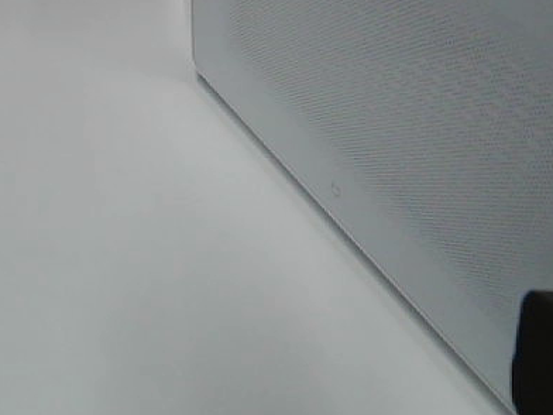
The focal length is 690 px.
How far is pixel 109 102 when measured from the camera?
20.04 inches

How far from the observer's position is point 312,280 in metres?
0.425

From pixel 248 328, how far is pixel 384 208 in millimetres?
103

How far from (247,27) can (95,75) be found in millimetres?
156

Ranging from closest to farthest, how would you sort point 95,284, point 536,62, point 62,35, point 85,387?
point 536,62 < point 85,387 < point 95,284 < point 62,35

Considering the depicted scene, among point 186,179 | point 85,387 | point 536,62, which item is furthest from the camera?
point 186,179

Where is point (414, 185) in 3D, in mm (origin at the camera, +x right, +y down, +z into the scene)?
(69, -11, 358)

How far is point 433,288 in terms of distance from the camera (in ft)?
1.272

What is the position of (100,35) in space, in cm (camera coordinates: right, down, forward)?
(-14.3, -14.0, 55.6)

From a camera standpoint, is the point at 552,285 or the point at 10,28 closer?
the point at 552,285

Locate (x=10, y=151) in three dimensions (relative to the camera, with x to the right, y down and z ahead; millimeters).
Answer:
(-184, -38, 473)

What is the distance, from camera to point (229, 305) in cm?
41.0

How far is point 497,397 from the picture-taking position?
38.8 cm

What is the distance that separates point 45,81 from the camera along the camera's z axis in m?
0.519

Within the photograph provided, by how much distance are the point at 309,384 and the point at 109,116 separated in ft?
0.795

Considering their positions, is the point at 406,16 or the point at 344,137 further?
the point at 344,137

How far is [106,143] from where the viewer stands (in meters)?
0.484

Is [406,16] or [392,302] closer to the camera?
[406,16]

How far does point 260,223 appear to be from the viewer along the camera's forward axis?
0.449 metres

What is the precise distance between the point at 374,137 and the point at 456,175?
0.056 meters

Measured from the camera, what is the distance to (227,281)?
42.0cm

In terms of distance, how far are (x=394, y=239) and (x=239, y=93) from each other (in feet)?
0.518

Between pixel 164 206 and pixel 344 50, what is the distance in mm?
167
